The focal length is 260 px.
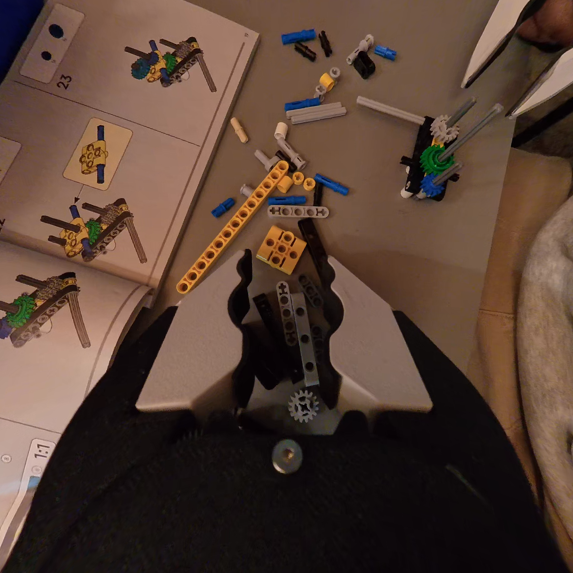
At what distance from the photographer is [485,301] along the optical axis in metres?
0.203

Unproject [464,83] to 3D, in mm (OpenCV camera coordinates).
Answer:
(107, -122, 149)

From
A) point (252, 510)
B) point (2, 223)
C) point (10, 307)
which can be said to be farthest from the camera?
point (2, 223)

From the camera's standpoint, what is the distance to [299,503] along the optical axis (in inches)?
1.77

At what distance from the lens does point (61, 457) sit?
0.180 ft

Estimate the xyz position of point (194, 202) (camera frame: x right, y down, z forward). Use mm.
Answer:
(-57, -53, 160)

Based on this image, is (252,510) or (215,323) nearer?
(252,510)

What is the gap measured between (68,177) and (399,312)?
0.632ft

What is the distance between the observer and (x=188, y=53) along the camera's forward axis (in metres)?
0.168

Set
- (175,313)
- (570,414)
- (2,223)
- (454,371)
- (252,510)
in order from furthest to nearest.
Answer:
1. (570,414)
2. (2,223)
3. (175,313)
4. (454,371)
5. (252,510)

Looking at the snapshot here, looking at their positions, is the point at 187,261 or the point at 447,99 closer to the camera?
the point at 187,261

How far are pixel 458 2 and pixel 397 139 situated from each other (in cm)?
13.8

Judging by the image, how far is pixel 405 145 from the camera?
181 millimetres

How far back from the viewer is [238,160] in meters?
0.168

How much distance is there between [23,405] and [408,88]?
0.994 feet

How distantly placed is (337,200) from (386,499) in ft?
0.525

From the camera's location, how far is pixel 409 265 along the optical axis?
0.566ft

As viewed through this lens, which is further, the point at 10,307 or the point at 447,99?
the point at 447,99

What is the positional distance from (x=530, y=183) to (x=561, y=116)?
0.607 m

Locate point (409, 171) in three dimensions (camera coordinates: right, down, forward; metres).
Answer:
(0.082, -0.077, 0.169)

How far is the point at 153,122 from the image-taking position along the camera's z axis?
161 mm

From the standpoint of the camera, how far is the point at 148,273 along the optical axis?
151 millimetres

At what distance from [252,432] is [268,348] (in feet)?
0.153
